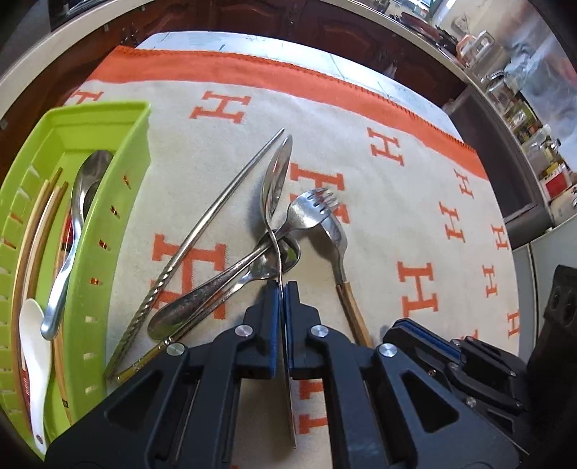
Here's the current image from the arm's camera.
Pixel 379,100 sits 24cm from the camera.
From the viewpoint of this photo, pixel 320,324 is 8cm away.
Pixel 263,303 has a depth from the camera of 10cm.
